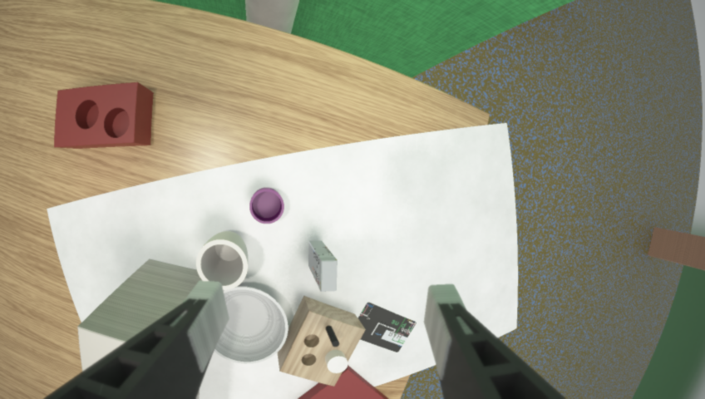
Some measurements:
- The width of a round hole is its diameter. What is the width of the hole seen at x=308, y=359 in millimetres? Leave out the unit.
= 18
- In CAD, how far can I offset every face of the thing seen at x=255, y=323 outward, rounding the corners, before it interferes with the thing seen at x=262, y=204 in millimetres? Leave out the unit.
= 73
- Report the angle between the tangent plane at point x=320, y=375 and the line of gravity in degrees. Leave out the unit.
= 90
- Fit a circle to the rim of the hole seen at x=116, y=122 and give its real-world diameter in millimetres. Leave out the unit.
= 31
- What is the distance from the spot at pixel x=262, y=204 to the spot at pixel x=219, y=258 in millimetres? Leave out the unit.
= 81
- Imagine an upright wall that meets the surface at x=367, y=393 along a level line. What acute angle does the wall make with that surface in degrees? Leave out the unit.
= 89
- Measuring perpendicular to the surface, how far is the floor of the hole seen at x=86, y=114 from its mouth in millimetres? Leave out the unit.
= 27
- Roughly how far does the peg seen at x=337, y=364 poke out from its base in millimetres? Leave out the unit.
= 15
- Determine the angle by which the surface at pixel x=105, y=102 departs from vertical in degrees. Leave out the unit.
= 90
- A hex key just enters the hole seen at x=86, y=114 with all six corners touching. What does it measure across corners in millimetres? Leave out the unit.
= 31
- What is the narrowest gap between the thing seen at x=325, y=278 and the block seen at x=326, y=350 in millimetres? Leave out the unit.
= 39
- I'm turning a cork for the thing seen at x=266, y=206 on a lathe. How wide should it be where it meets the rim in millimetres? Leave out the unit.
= 32
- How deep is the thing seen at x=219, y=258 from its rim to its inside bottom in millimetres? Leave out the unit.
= 69
